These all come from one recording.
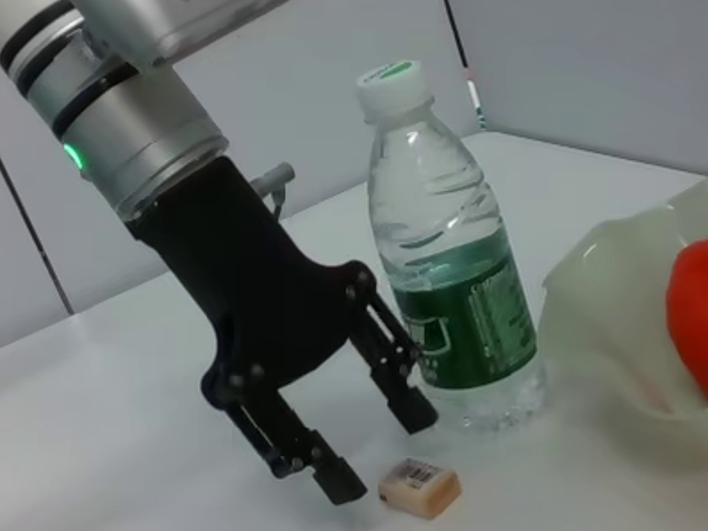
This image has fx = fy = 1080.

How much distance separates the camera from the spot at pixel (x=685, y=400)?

About 48.5 cm from the camera.

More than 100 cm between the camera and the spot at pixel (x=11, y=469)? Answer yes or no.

no

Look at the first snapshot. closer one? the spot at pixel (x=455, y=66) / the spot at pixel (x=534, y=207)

Pretty sure it's the spot at pixel (x=534, y=207).

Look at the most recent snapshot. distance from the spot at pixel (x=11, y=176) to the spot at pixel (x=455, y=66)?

roughly 39.6 cm

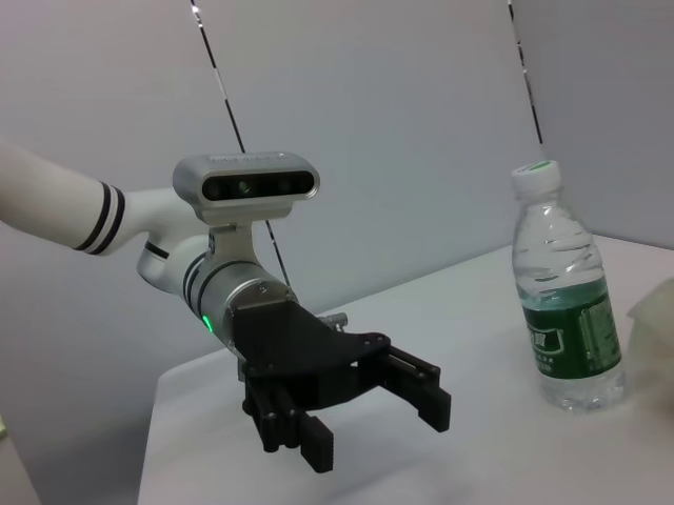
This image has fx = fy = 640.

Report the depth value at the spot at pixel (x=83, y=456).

It's 85.2 cm away.

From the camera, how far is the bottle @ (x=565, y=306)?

The bottle @ (x=565, y=306) sits about 43.6 cm away.

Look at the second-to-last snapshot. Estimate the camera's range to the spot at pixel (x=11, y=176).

About 86.2 cm from the camera.

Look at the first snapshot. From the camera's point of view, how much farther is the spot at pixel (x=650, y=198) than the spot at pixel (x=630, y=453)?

I'd say 24.9 cm.

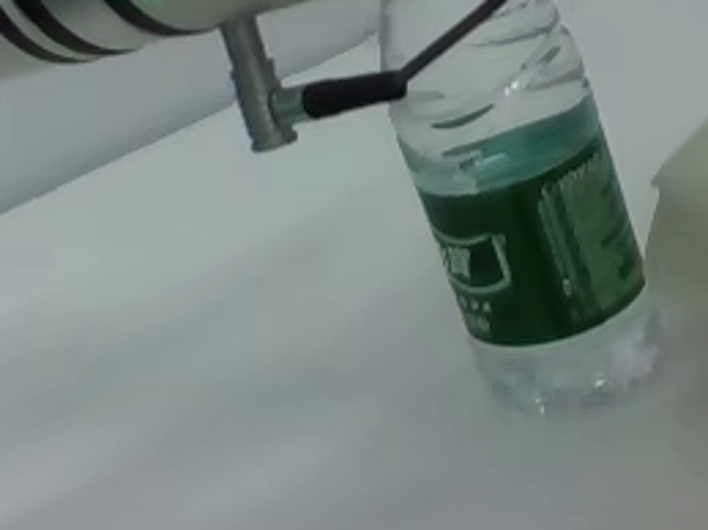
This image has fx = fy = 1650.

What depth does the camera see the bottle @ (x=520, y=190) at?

About 47.8 cm.

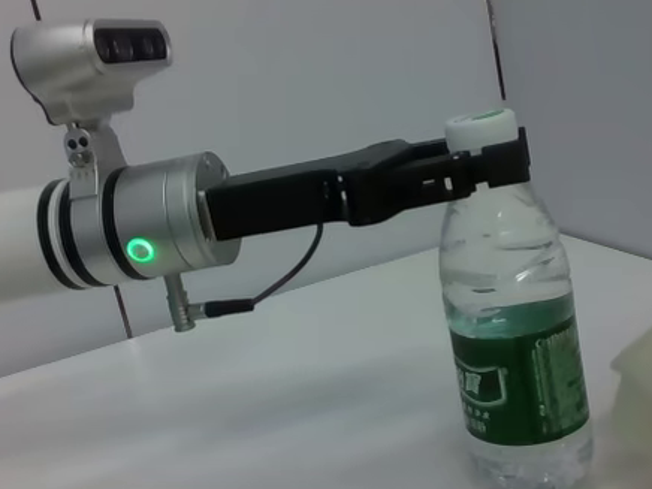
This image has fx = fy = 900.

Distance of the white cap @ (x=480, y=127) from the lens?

Roughly 38.7 cm.

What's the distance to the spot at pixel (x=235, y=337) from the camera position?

It's 73.4 cm away.

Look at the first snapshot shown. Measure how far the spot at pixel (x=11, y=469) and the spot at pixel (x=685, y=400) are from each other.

Close to 39.8 cm.

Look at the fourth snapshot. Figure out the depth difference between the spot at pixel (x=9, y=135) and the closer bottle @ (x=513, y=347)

Estimated 36.6 cm.

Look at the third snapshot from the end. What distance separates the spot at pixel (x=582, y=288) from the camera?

Its depth is about 43.3 cm.

